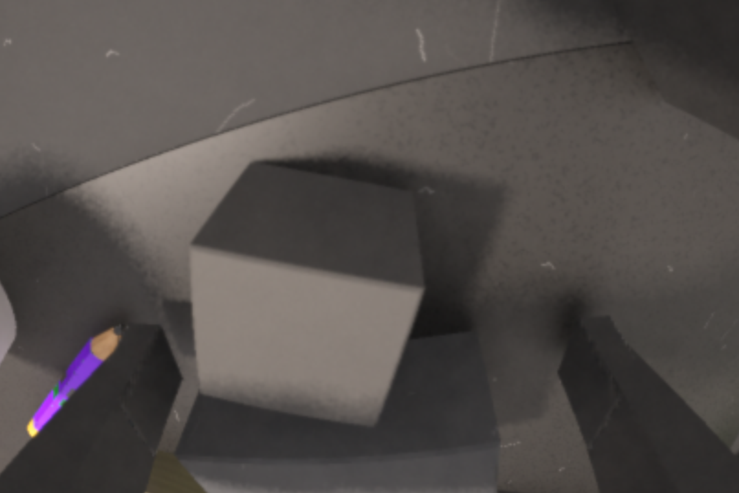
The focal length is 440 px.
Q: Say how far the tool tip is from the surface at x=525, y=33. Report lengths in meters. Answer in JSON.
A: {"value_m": 0.07}
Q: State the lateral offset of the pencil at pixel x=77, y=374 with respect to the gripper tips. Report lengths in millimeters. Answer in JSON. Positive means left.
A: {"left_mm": 84}
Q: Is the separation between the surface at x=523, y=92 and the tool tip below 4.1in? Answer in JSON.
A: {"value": true}
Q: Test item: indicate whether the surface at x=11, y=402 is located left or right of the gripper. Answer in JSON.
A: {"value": "left"}
